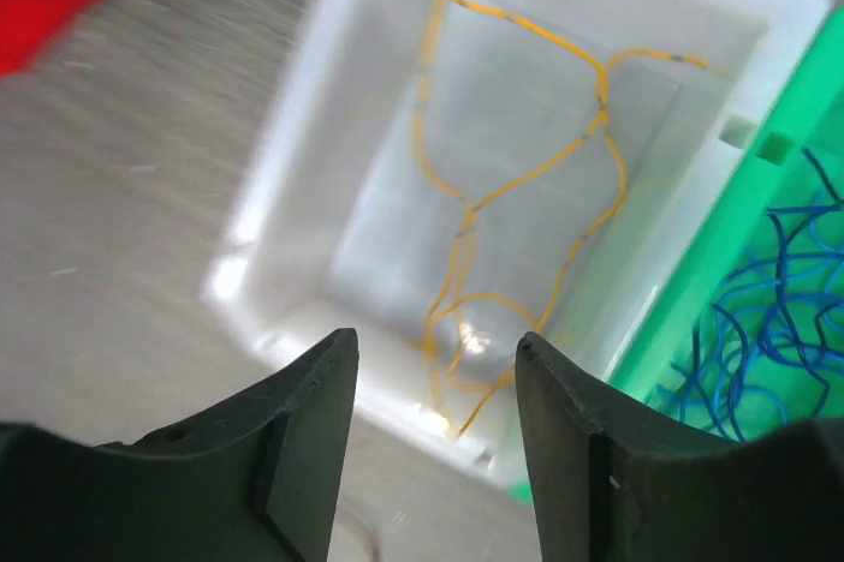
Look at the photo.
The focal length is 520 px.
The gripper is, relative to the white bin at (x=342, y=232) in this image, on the right.
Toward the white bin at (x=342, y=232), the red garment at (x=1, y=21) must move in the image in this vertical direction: down.
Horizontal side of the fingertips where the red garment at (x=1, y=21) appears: left
